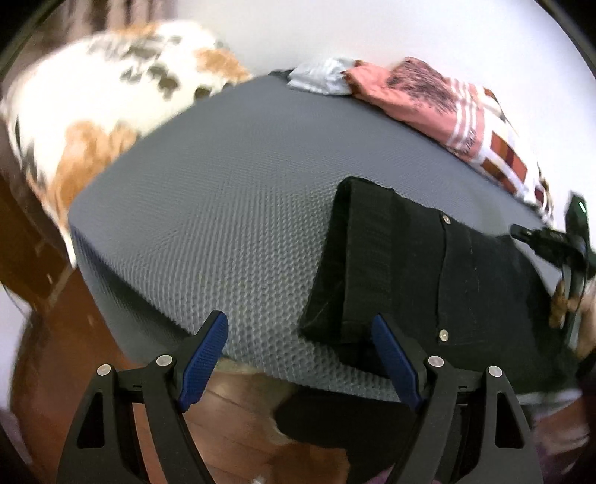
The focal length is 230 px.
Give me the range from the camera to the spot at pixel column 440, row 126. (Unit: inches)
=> Somewhere near 14.3 in.
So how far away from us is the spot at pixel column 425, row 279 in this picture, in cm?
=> The depth is 16.5 cm.
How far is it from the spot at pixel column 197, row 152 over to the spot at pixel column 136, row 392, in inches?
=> That's roughly 10.8 in.
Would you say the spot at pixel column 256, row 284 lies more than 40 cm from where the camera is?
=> no
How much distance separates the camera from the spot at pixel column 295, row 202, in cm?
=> Depth: 23.0 cm.
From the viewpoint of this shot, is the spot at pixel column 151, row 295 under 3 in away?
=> no
